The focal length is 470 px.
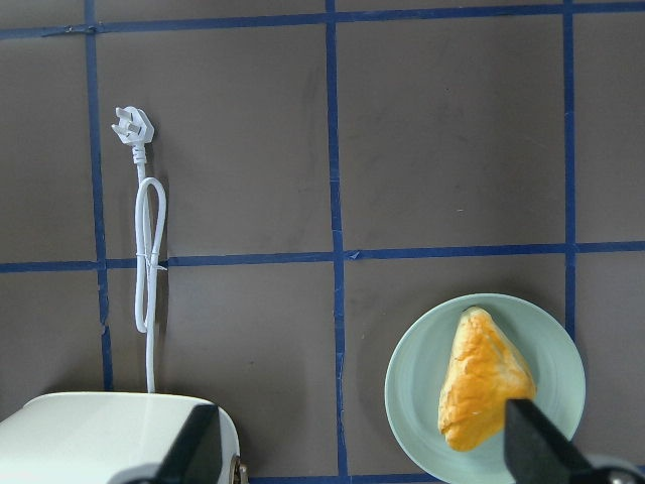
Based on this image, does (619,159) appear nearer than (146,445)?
No

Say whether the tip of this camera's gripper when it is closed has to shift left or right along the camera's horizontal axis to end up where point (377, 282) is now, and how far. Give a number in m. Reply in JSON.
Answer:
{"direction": "right", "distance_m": 0.040}

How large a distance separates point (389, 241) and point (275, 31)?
0.784ft

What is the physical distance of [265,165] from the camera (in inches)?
18.63

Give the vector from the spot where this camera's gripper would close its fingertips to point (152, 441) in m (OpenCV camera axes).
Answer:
(-0.159, 0.111, 0.233)

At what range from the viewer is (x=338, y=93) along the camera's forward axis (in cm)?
46.7

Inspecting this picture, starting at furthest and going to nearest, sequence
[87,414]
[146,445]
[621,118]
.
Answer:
1. [621,118]
2. [87,414]
3. [146,445]

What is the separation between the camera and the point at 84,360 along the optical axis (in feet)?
1.60

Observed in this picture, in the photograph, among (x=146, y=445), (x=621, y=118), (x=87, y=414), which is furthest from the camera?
(x=621, y=118)

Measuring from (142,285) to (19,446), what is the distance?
167 mm

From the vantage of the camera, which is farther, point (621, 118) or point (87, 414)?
point (621, 118)

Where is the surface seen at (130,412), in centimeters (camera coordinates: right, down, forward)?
(-18.6, 16.4, 43.7)

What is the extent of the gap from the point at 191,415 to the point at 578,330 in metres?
0.46

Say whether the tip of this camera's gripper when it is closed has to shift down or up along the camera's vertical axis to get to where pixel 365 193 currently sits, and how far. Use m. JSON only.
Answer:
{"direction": "up", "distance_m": 0.107}

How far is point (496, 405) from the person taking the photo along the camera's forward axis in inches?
17.22

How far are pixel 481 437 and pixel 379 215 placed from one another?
23.9cm

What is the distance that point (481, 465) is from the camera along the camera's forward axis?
47.8 centimetres

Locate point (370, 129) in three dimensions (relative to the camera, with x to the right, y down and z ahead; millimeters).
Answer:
(42, -110, 469)

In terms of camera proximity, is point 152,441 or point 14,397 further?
point 14,397

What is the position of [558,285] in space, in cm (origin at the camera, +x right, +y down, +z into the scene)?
(23.6, 4.8, 47.7)

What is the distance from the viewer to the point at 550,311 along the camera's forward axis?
0.48 meters

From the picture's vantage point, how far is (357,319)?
1.582 ft

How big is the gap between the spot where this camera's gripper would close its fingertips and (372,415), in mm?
353

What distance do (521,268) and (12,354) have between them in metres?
0.54

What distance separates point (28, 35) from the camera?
46.8 cm

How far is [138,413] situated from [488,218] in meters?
0.39

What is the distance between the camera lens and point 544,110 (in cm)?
46.6
